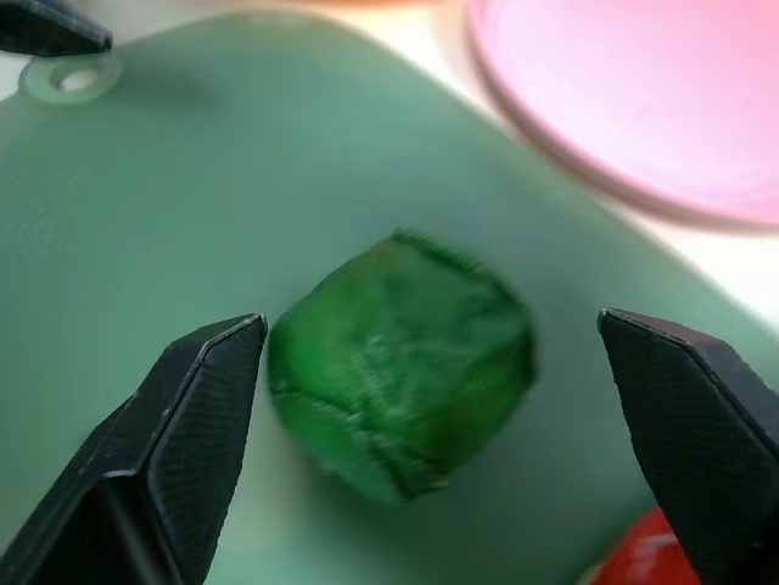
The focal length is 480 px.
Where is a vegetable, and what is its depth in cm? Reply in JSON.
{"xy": [402, 358], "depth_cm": 9.1}
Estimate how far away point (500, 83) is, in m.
0.210
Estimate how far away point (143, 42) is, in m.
0.207
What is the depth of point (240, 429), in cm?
8.4
